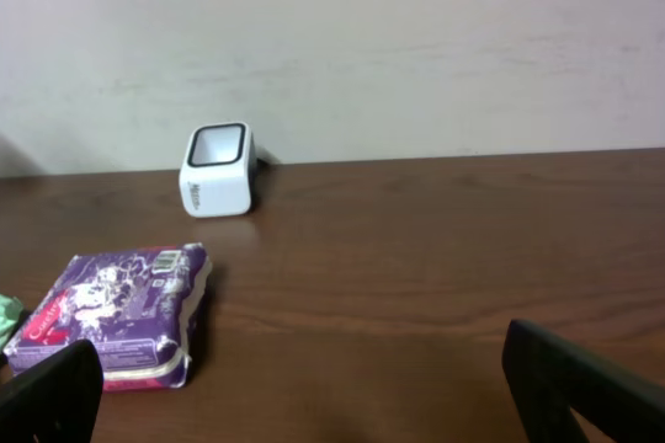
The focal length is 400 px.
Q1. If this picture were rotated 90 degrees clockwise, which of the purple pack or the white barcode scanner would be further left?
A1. the purple pack

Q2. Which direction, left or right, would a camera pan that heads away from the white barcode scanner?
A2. right

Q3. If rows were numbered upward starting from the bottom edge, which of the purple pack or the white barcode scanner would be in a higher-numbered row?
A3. the white barcode scanner

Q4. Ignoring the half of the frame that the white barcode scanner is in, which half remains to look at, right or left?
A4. right

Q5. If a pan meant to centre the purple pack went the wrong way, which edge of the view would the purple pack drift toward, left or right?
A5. left

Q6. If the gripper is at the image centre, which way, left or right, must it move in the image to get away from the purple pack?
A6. right

